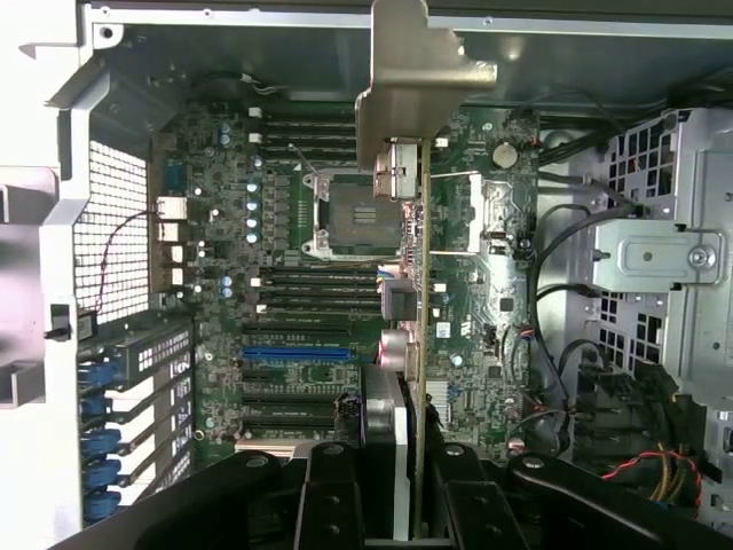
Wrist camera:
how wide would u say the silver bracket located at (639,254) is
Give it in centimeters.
4.8cm
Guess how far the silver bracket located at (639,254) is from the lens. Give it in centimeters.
29.5cm
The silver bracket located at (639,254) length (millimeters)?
85mm
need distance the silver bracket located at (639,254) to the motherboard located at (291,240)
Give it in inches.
10.0in
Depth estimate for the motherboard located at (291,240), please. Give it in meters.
0.373m
